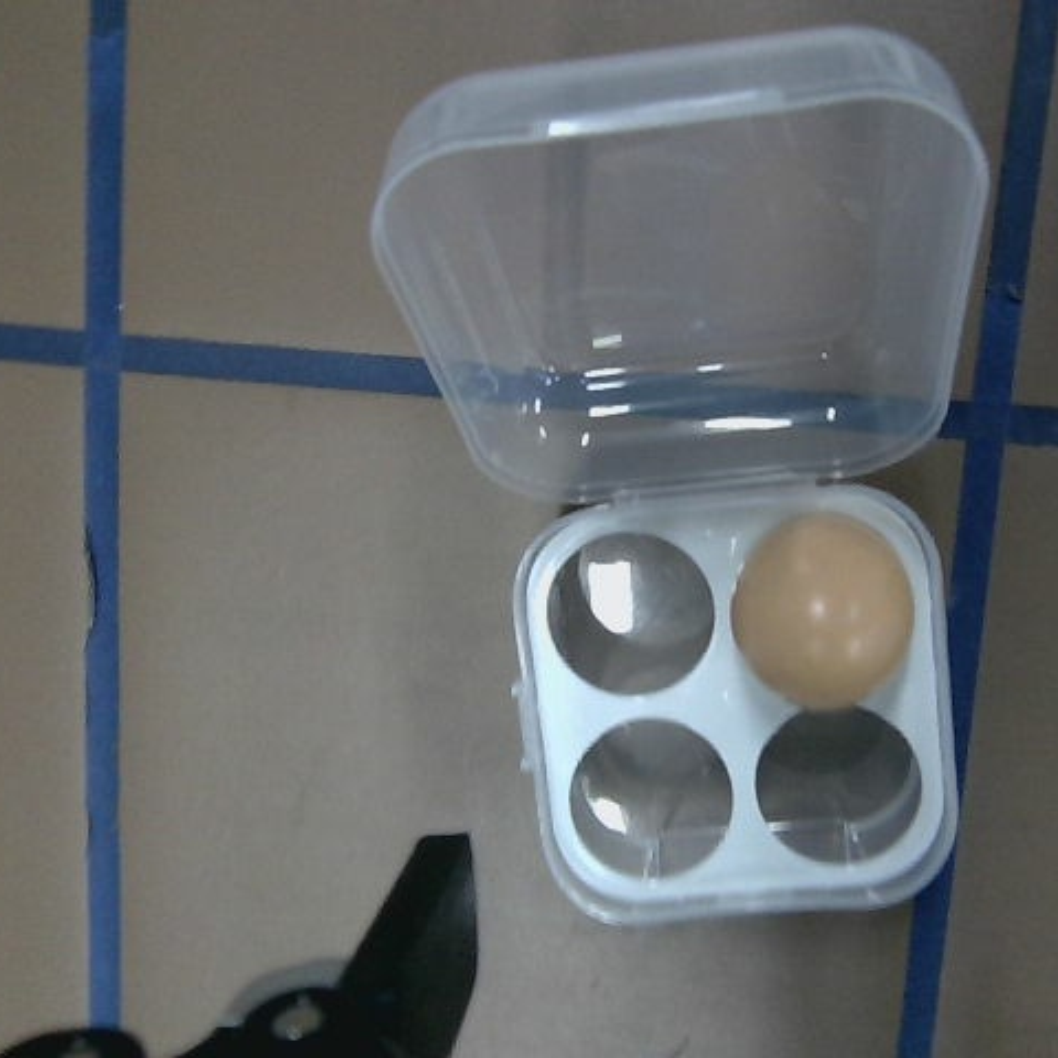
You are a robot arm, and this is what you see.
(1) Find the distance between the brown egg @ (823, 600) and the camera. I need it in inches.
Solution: That's 8.7 in.
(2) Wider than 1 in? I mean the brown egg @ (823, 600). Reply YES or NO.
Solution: YES
